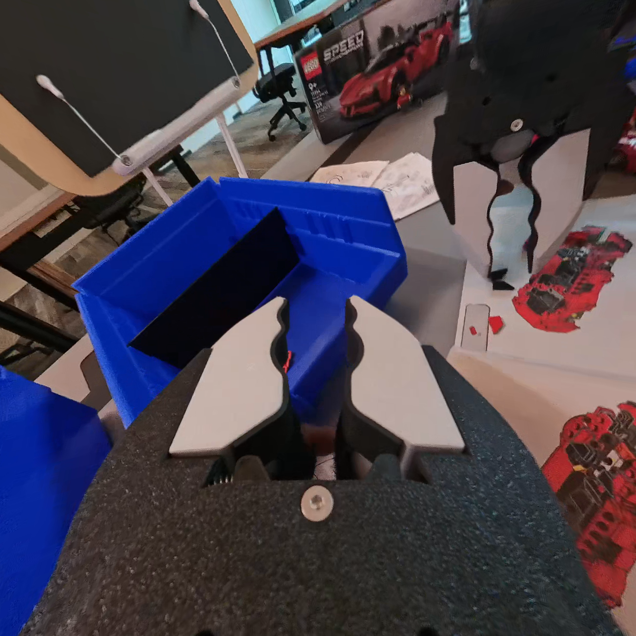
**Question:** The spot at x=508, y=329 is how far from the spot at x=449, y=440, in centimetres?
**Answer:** 17.7 centimetres

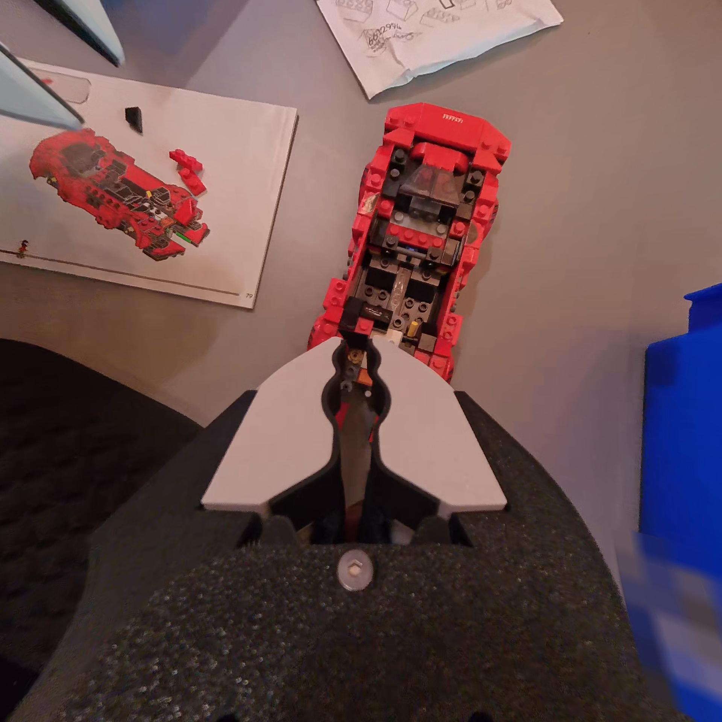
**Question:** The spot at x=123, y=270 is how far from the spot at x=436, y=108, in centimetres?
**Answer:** 19.2 centimetres

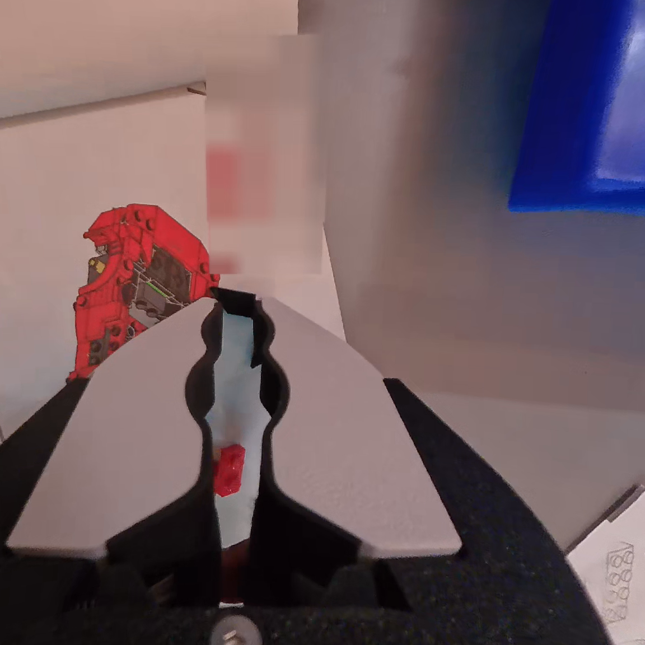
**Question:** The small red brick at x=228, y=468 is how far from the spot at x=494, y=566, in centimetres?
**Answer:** 9.9 centimetres

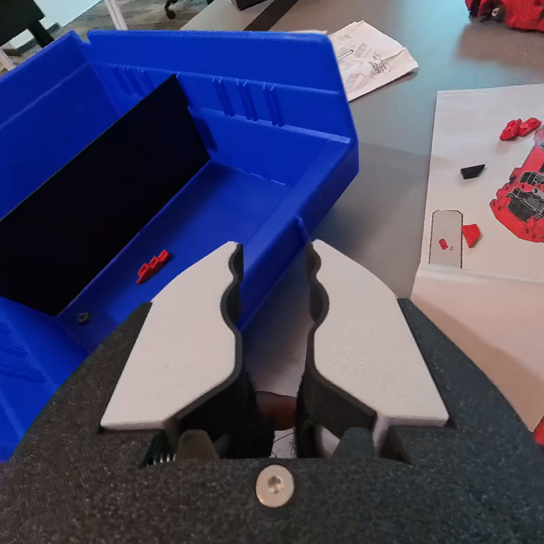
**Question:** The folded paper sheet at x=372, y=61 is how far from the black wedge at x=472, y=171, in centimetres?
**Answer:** 16.9 centimetres

